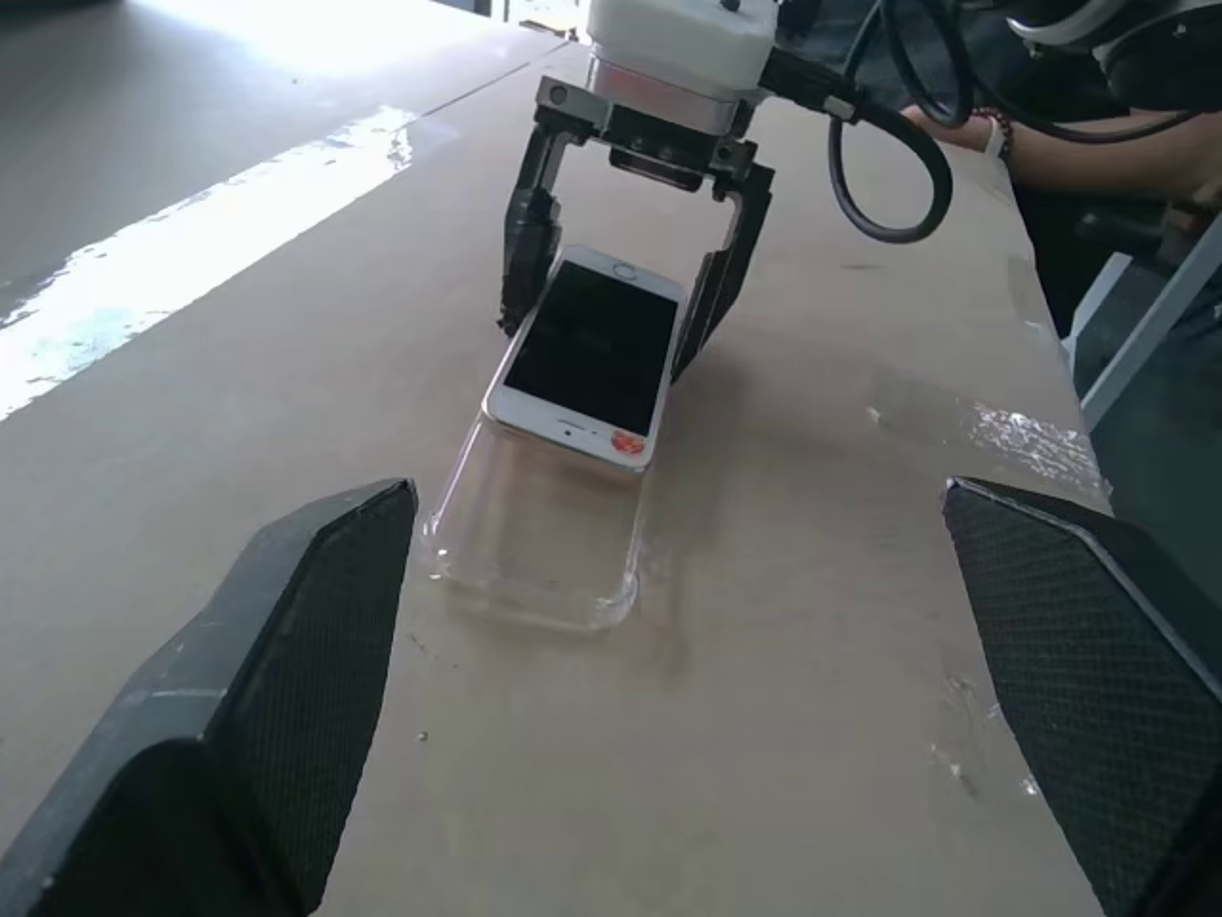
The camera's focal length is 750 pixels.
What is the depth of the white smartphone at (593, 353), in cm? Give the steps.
Physical size ≈ 5.7 cm
Edges: (519, 326), (669, 382)
Apparent size = √((669 - 519)² + (382 - 326)²) = 160 px
Depth = focal length · physical size / apparent size = 750 · 5.7 / 160 = 26.7 cm
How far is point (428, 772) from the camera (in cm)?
16.5
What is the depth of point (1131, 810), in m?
0.065
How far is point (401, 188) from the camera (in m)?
0.374
